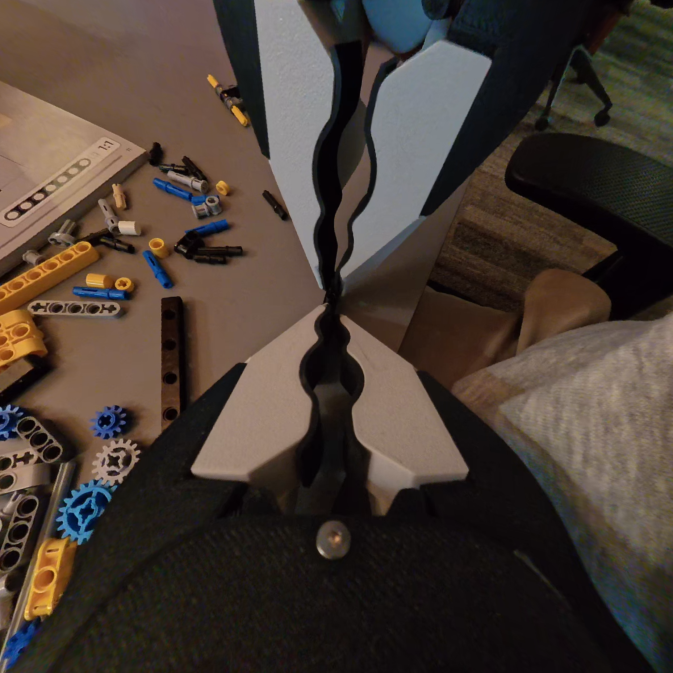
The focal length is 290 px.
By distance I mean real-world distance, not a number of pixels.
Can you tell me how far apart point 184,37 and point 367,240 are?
28.2 cm

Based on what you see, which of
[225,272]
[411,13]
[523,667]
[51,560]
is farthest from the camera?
[225,272]

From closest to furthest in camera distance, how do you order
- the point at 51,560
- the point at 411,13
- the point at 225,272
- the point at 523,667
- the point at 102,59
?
1. the point at 523,667
2. the point at 411,13
3. the point at 51,560
4. the point at 225,272
5. the point at 102,59

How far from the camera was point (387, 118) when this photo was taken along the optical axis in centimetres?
8.3

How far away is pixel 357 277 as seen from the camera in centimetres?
13.6

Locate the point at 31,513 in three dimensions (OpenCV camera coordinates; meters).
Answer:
(-0.112, 0.065, 0.107)

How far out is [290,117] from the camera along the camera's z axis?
3.70 inches

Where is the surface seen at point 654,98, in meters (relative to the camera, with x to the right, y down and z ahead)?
(1.932, -1.448, 1.777)

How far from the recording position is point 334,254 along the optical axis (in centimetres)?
14.0

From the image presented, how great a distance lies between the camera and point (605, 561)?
66mm

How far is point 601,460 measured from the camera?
0.069 m

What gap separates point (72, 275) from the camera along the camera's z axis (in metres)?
0.153

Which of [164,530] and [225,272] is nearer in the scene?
[164,530]

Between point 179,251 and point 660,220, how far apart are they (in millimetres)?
331

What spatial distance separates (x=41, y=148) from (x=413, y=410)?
0.838ft

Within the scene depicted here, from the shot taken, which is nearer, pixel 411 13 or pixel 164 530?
pixel 164 530

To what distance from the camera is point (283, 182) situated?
11.1cm

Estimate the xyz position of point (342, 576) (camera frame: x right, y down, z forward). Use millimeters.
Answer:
(1, 38, 45)

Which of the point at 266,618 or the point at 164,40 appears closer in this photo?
the point at 266,618

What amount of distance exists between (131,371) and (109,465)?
42mm

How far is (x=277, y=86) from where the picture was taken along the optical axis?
0.293 feet

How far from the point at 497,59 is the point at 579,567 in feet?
0.344
